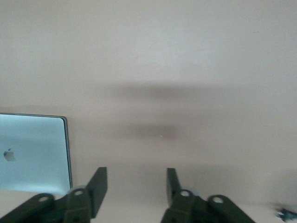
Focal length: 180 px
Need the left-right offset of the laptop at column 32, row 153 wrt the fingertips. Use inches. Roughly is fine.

Maybe 11 inches left.

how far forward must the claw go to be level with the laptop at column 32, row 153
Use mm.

That'd be 277 millimeters.

